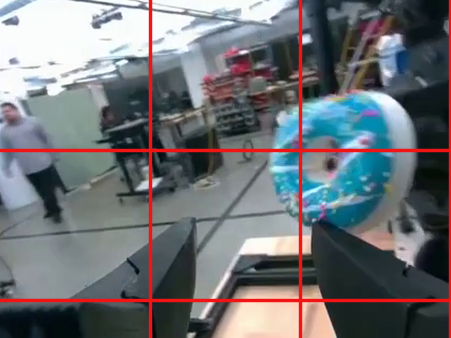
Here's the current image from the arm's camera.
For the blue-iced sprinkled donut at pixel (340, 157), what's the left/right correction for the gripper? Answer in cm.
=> right: 2.3 cm
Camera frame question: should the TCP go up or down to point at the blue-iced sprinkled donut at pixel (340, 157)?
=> up
